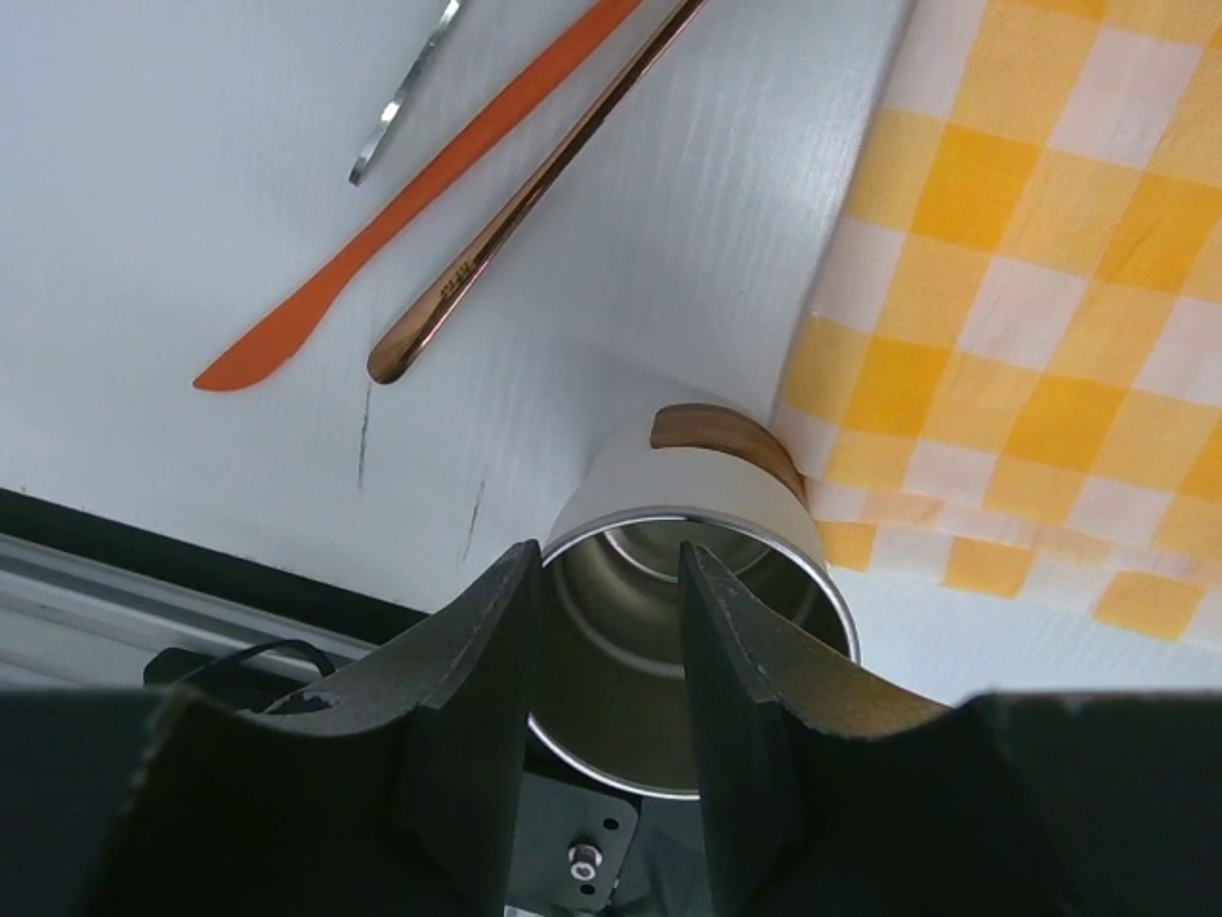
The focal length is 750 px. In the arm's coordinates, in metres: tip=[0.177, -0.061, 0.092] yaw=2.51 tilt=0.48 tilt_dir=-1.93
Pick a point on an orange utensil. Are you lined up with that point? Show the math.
Orange utensil: at (270, 344)
Spot straight below the gripper: (626, 491)
Error right in the picture ~ -0.120 m
Error up in the picture ~ 0.016 m
Picture right, in the arm's axes = (cos(yaw), sin(yaw)) = (cos(2.51), sin(2.51)) = (-0.807, 0.590)
Picture up, in the arm's axes = (-sin(yaw), cos(yaw)) = (-0.590, -0.807)
Move = error right * picture right + error up * picture up = -0.120 * (-0.807, 0.590) + 0.016 * (-0.590, -0.807) = (0.087, -0.084) m
New position = tip + move = (0.177, -0.061) + (0.087, -0.084) = (0.264, -0.145) m
Distance to move = sqrt(0.087**2 + (-0.084)**2) = 0.121 m
Lined up (within 0.02 m)? 0.121 >= 0.02, so no
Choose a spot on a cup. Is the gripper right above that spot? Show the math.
Cup: at (694, 472)
Spot straight below the gripper: (626, 491)
Error right in the picture ~ 0.015 m
Error up in the picture ~ 0.003 m
Picture right, in the arm's axes = (cos(yaw), sin(yaw)) = (cos(2.51), sin(2.51)) = (-0.807, 0.590)
Picture up, in the arm's axes = (-sin(yaw), cos(yaw)) = (-0.590, -0.807)
Move = error right * picture right + error up * picture up = 0.015 * (-0.807, 0.590) + 0.003 * (-0.590, -0.807) = (-0.014, 0.006) m
New position = tip + move = (0.177, -0.061) + (-0.014, 0.006) = (0.163, -0.055) m
Distance to move = sqrt((-0.014)**2 + 0.006**2) = 0.015 m
Lined up (within 0.02 m)? 0.015 < 0.02, so yes
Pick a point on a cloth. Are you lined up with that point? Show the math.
Cloth: at (999, 419)
Spot straight below the gripper: (626, 491)
Error right in the picture ~ 0.098 m
Error up in the picture ~ 0.005 m
Picture right, in the arm's axes = (cos(yaw), sin(yaw)) = (cos(2.51), sin(2.51)) = (-0.807, 0.590)
Picture up, in the arm's axes = (-sin(yaw), cos(yaw)) = (-0.590, -0.807)
Move = error right * picture right + error up * picture up = 0.098 * (-0.807, 0.590) + 0.005 * (-0.590, -0.807) = (-0.082, 0.054) m
New position = tip + move = (0.177, -0.061) + (-0.082, 0.054) = (0.095, -0.007) m
Distance to move = sqrt((-0.082)**2 + 0.054**2) = 0.098 m
Lined up (within 0.02 m)? 0.098 >= 0.02, so no
